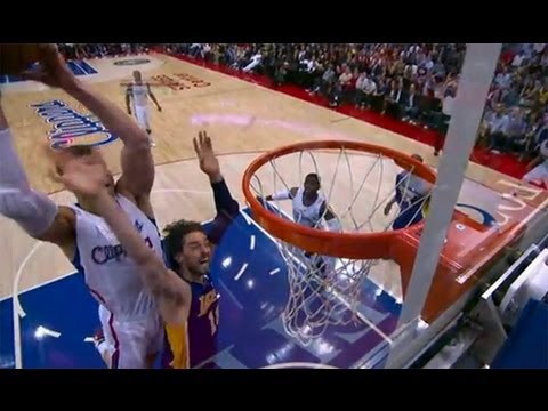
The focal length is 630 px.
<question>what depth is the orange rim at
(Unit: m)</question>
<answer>Approximately 1.41 meters.</answer>
